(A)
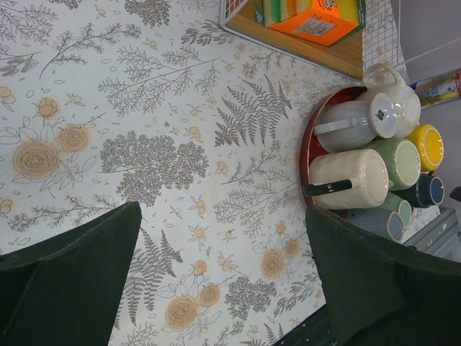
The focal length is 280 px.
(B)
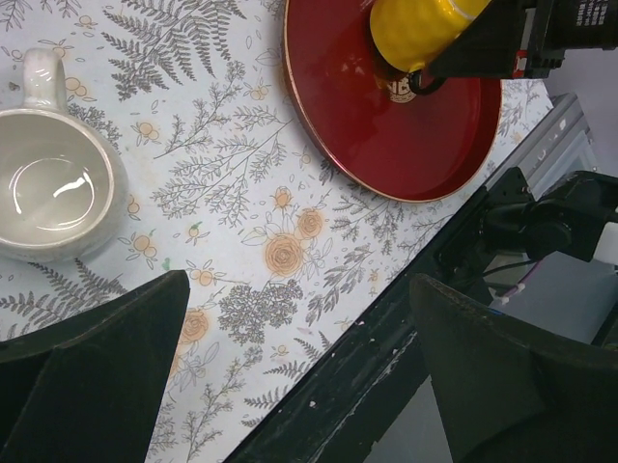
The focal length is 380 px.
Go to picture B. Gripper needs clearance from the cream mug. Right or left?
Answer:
right
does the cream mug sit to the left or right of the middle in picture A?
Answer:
right
